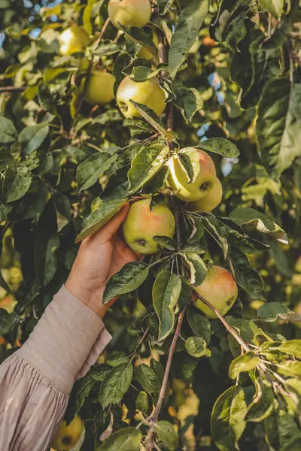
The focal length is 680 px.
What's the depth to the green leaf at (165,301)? 82.6 centimeters.
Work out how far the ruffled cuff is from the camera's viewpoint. 100.7 centimeters.
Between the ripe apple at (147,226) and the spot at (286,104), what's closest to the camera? The spot at (286,104).
